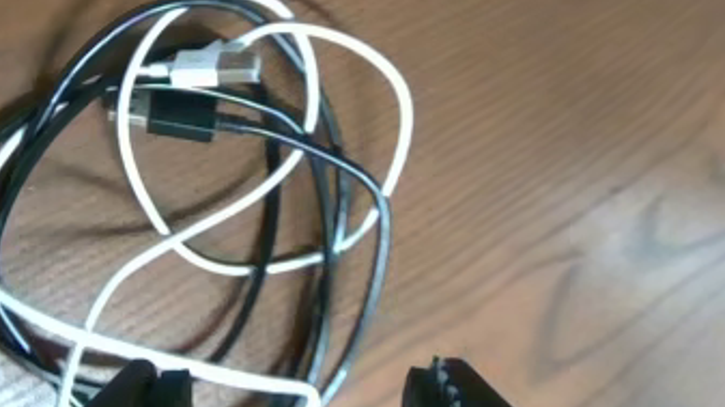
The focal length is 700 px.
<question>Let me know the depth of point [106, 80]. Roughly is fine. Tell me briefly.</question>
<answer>Relative to the camera, point [106, 80] sits at a depth of 21 centimetres.</answer>
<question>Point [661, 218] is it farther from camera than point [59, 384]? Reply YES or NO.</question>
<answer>YES.</answer>
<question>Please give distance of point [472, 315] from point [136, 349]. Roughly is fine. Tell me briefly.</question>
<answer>The straight-line distance between point [472, 315] and point [136, 349] is 15 centimetres.</answer>
